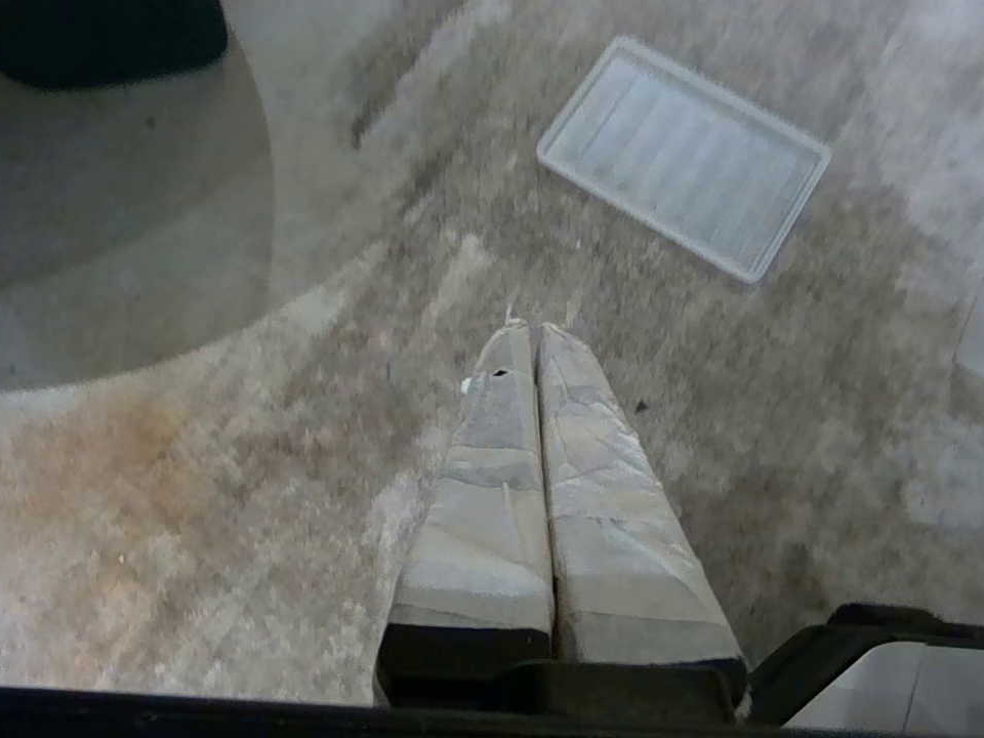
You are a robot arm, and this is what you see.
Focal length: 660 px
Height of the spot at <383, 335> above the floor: 0.0 centimetres
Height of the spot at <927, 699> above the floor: 24.7 centimetres
